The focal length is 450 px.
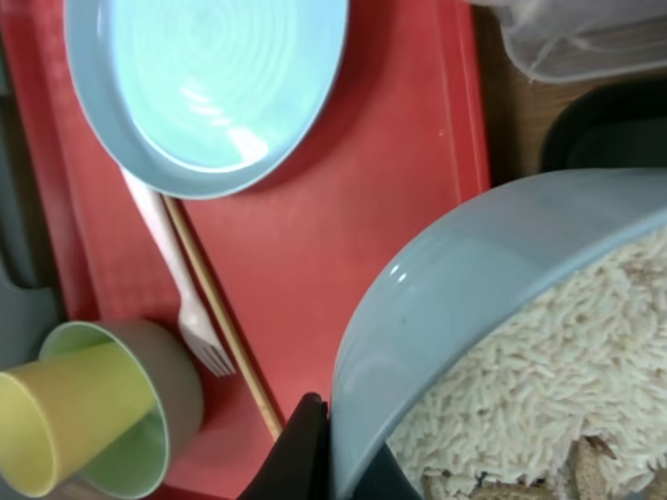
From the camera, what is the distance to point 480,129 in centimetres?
18.6

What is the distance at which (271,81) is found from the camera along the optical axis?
0.758 feet

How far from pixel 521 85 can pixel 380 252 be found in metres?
0.10

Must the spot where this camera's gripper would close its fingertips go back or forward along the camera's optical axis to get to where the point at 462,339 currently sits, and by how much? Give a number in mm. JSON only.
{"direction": "back", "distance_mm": 33}

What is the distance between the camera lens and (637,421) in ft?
0.39

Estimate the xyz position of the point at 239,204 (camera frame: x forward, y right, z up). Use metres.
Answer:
(0.262, -0.054, 0.026)

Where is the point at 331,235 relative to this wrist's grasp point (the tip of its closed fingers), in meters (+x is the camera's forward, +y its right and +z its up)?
(0.144, 0.000, 0.042)

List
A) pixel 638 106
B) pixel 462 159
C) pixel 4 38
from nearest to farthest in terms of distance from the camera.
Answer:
1. pixel 638 106
2. pixel 462 159
3. pixel 4 38

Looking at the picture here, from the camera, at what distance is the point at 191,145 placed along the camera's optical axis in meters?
0.26

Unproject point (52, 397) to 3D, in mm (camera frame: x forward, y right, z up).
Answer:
(246, -155, -82)

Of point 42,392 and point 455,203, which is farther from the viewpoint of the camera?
point 42,392

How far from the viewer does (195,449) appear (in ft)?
1.04

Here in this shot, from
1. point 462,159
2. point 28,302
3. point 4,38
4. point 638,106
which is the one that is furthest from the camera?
point 28,302

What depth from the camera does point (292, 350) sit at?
0.865ft

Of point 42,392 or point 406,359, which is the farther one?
point 42,392

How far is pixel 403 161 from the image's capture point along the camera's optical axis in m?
0.22

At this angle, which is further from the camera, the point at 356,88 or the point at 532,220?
the point at 356,88

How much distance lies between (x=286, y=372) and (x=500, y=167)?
16.5 cm

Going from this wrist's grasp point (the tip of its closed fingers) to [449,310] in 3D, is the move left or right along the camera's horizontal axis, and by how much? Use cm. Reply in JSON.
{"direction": "right", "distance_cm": 1.9}

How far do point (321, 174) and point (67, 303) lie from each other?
0.740ft

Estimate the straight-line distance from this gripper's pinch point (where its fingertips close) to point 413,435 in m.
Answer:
0.02

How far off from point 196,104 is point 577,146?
0.20m

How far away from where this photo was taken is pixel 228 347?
0.925 feet

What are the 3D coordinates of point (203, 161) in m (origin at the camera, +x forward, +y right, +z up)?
(0.260, -0.075, 0.051)

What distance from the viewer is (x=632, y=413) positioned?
0.386 feet

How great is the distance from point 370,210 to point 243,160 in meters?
0.08

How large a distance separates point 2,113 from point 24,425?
9.19 inches
